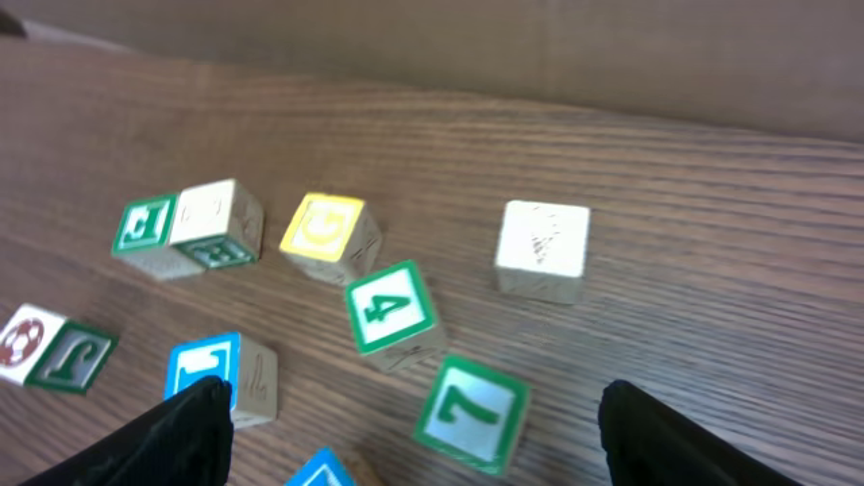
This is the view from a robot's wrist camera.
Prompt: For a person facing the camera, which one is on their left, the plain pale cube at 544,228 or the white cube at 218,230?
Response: the plain pale cube

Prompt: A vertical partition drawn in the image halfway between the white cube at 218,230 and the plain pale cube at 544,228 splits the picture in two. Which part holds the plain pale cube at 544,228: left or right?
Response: right

